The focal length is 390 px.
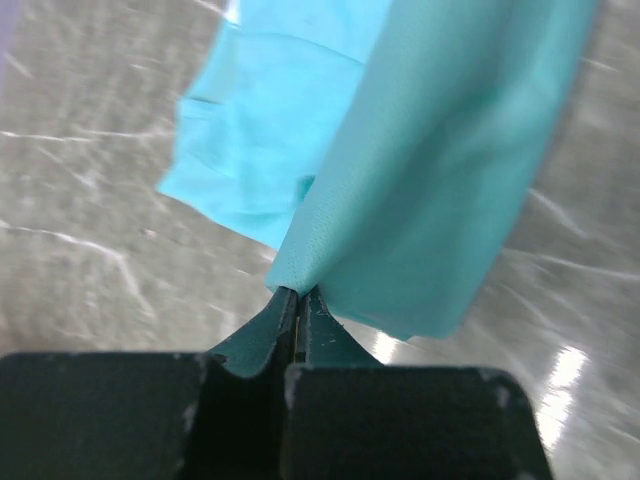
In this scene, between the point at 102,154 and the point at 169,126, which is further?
the point at 102,154

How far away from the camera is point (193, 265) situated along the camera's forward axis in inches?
12.71

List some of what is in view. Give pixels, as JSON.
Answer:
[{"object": "cloth", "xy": [430, 180]}]

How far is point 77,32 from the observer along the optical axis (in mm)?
397

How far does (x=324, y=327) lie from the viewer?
0.315 feet

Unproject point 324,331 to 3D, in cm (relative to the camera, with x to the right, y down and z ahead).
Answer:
(0.1, 2.1, 9.4)

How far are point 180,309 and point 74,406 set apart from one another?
12.31 inches

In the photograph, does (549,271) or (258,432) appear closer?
(258,432)

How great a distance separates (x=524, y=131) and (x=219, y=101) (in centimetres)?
22.4

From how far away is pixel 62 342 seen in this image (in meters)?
0.382

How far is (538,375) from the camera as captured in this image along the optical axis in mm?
223

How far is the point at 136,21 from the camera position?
0.364m

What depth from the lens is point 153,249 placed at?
34.1 centimetres

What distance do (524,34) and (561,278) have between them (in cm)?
13.5

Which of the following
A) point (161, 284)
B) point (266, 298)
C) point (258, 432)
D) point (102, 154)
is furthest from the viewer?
point (102, 154)

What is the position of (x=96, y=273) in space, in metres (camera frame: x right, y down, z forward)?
(-0.210, 0.029, 0.367)

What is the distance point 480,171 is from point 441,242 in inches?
1.80

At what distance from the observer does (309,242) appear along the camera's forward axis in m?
0.129
